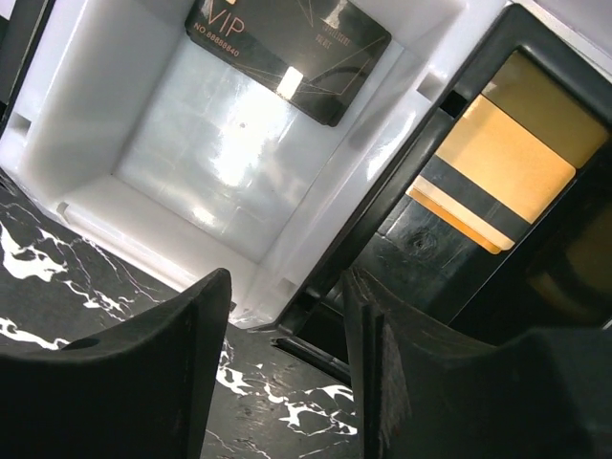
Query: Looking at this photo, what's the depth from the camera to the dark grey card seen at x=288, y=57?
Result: About 19.3 cm.
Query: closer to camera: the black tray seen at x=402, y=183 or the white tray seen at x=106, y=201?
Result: The black tray sits closer.
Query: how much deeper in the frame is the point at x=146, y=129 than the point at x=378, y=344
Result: That's about 12.3 cm.
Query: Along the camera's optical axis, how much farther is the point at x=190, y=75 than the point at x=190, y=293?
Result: The gap is 8.3 cm.
